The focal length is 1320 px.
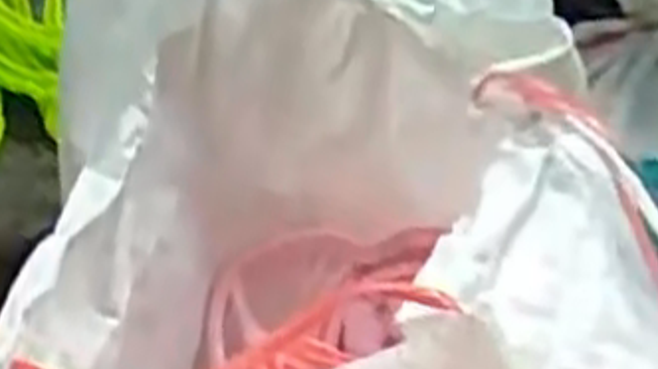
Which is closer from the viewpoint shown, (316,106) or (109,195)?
(109,195)

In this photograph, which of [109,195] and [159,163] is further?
[159,163]

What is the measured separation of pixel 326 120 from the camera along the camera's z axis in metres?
0.786

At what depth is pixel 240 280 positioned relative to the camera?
73.6 centimetres

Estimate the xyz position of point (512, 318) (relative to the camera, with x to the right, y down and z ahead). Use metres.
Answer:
(0.061, 0.044, 0.445)

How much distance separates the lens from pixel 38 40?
3.519 ft

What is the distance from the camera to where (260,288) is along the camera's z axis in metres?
0.739

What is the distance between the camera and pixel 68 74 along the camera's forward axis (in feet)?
2.744

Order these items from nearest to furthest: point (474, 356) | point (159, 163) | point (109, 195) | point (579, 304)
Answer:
point (474, 356)
point (579, 304)
point (109, 195)
point (159, 163)

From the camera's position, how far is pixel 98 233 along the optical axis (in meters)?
0.551

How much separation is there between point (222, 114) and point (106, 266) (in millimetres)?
176

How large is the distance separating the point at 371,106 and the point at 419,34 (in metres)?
0.073

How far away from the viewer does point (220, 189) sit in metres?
0.748

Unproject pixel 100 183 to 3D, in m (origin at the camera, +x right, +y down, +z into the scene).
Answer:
(-0.095, 0.000, 0.544)

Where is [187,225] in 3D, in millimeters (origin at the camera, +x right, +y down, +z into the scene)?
(-77, 22, 711)

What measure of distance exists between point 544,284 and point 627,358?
0.135ft

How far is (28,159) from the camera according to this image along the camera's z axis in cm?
100.3

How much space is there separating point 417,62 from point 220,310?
0.176 metres

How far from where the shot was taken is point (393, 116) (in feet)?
2.537

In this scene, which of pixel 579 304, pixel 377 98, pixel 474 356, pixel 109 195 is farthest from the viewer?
pixel 377 98

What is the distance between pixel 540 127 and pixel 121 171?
7.11 inches

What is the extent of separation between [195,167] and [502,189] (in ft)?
0.837

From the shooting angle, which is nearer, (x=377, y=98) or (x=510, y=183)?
(x=510, y=183)
